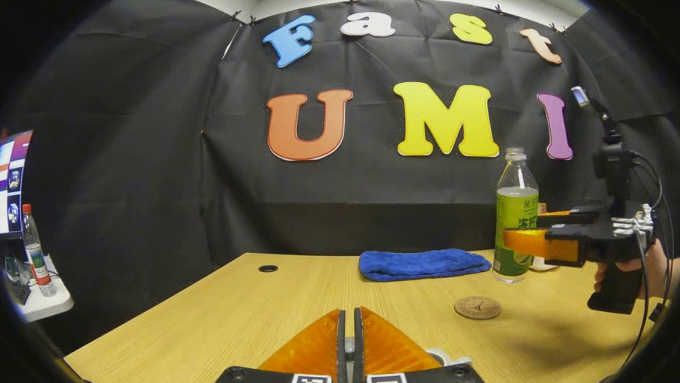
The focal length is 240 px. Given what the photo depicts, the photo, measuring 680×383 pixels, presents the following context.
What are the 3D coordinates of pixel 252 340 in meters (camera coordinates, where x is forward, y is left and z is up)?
(0.253, 0.128, -0.233)

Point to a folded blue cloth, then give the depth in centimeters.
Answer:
(422, 264), 52.6 centimeters

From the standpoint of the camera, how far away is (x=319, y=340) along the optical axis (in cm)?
9.8

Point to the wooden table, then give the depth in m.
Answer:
[207, 327], 0.266 m

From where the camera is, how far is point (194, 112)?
2.443 feet

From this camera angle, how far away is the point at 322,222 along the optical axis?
0.715m

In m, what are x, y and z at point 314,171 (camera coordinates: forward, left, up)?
(0.735, 0.079, 0.071)

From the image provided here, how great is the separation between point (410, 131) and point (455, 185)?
23.2 centimetres

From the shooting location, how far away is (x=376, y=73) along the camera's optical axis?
28.54 inches

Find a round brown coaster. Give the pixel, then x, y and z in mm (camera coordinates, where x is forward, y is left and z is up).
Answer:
(478, 306), at (315, -244, -223)

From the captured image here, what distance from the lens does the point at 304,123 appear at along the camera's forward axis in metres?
0.763

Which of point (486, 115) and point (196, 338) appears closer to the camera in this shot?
point (196, 338)

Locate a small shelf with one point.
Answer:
(41, 302)

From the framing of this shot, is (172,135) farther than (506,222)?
Yes

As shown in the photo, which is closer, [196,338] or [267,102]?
[196,338]

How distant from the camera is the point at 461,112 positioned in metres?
0.654

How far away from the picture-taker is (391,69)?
0.714 m

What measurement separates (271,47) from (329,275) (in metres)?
1.019

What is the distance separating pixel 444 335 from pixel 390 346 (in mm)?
255

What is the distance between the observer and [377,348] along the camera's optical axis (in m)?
0.088

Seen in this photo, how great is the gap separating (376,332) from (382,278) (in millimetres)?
416
